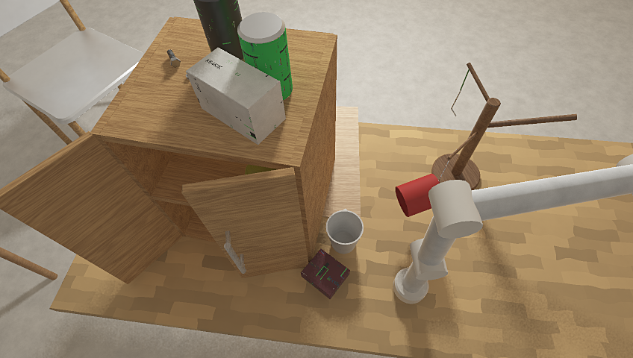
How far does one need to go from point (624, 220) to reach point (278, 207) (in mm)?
872

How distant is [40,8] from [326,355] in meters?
1.770

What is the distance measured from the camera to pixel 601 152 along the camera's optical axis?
3.254ft

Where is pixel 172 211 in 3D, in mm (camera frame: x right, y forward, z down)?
(-324, 808, 73)

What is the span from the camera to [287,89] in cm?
56.5

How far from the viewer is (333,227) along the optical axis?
85.2cm

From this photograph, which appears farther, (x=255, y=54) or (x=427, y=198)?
(x=427, y=198)

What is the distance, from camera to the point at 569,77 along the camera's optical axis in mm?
2009

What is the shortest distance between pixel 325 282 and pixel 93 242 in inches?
18.43

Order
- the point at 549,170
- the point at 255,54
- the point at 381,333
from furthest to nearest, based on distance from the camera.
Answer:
the point at 549,170
the point at 381,333
the point at 255,54

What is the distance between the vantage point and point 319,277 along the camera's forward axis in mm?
804

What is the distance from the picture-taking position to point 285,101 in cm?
58.2

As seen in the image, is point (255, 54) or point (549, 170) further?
point (549, 170)

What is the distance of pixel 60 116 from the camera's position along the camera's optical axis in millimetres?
1354

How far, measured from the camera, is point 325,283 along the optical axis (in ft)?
2.611

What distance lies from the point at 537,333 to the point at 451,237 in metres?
0.456

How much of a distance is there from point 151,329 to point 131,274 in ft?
2.268

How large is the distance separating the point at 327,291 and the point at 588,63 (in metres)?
2.191

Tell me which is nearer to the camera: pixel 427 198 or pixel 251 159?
pixel 251 159

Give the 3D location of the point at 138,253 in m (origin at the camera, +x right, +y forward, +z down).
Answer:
(-0.395, 0.800, 0.165)

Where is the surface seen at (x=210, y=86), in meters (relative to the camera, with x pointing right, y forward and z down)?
(-0.147, 0.497, -0.127)

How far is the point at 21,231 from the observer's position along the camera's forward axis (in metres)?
1.617

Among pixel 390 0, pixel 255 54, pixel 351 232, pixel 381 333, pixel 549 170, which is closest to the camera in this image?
pixel 255 54
